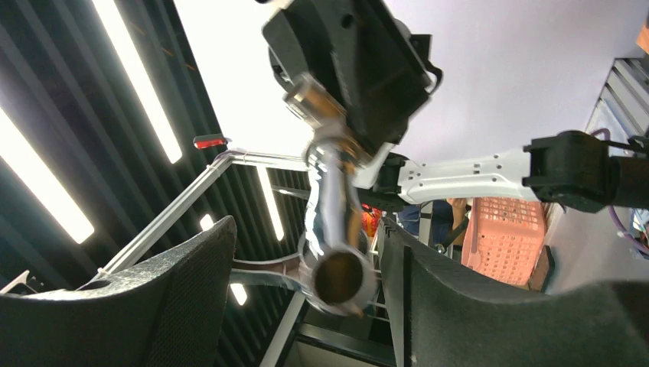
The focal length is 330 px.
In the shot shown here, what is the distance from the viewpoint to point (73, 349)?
54mm

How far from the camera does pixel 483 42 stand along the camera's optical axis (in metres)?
0.633

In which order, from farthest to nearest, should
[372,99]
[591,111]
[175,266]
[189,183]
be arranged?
[189,183]
[591,111]
[372,99]
[175,266]

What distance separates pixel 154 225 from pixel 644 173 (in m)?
0.912

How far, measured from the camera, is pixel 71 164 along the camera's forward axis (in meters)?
1.772

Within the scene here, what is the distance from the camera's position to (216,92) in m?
0.921

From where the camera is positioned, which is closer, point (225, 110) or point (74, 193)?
point (225, 110)

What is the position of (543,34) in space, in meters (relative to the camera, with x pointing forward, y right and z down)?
(0.594, 0.406, -0.268)

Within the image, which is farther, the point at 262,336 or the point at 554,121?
the point at 262,336

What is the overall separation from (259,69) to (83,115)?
1486 millimetres

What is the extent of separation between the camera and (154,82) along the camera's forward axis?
2200 millimetres

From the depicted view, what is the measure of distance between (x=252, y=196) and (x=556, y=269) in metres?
3.166

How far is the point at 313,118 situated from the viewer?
0.473 feet

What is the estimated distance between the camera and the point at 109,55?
1.825m

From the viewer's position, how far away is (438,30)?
646 millimetres

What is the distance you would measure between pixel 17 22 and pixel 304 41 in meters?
1.908

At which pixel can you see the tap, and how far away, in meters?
[331, 206], 0.109 meters

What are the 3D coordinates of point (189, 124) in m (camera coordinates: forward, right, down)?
(2.594, -1.044, -0.452)
